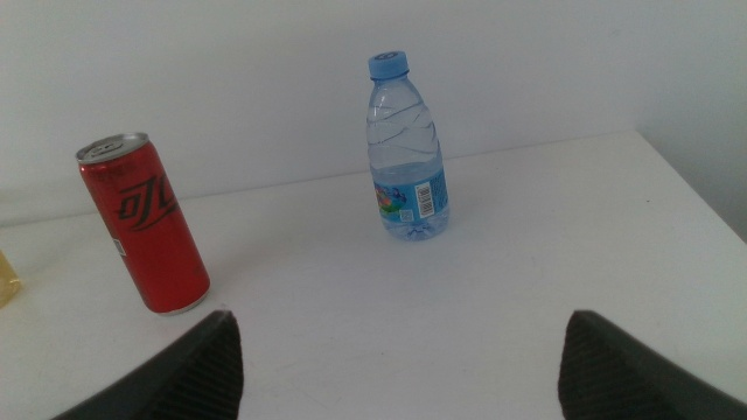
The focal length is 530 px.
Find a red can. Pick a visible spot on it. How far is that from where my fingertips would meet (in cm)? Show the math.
Where the fingertips would meet: at (398, 355), depth ≈ 11.9 cm
Red can: at (141, 222), depth ≈ 41.0 cm
Forward = object depth - fingertip depth = 41.0 - 11.9 = 29.1 cm
Right of the fingertips ≈ -18.1 cm
Down from the fingertips ≈ -2.5 cm
Straight-line distance = sqrt(forward^2 + right^2 + down^2) = sqrt(29.1^2 + (-18.1)^2 + (-2.5)^2) = 34.4 cm
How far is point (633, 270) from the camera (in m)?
0.39
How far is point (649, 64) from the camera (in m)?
0.57
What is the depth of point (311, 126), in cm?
62.8
